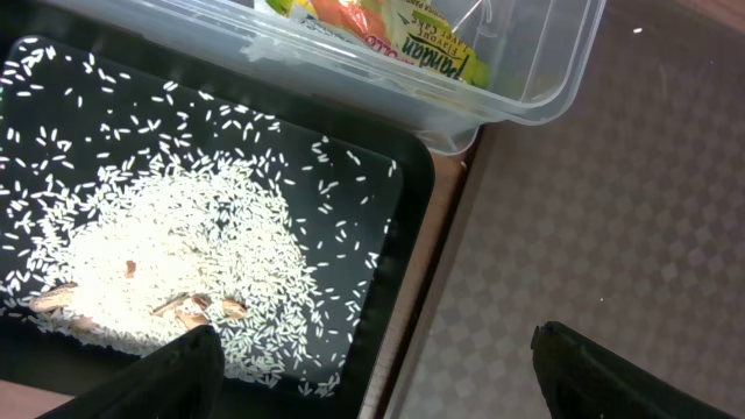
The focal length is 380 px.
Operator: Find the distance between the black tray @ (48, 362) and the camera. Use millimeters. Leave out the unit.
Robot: 217
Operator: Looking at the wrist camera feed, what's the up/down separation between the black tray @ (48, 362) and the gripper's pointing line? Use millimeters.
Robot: 102 down
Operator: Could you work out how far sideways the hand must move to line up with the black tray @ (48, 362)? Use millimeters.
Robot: 189 to the left
